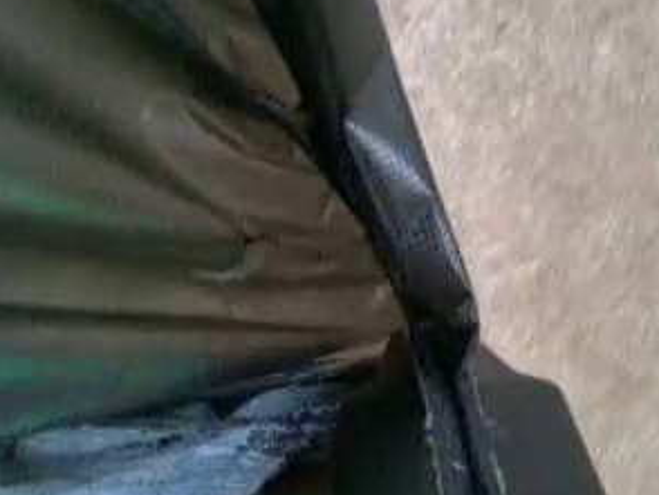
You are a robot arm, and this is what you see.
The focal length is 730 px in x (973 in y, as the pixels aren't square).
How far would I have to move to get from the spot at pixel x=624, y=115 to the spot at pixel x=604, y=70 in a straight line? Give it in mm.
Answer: Just about 23 millimeters.
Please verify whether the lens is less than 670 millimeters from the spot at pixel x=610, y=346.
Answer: yes
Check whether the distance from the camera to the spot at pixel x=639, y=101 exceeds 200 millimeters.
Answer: yes
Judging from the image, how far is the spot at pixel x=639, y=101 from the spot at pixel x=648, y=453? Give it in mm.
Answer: About 135 millimeters.
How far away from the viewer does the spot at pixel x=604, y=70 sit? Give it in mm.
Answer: Estimated at 391 millimeters.
